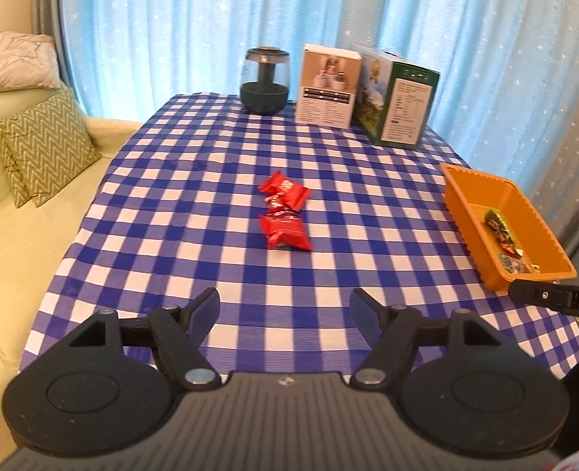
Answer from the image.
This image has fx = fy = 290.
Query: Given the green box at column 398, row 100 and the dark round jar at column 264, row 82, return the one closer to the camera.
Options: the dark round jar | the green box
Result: the green box
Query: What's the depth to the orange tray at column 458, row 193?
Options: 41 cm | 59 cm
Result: 41 cm
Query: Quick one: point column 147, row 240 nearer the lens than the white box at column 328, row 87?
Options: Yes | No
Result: Yes
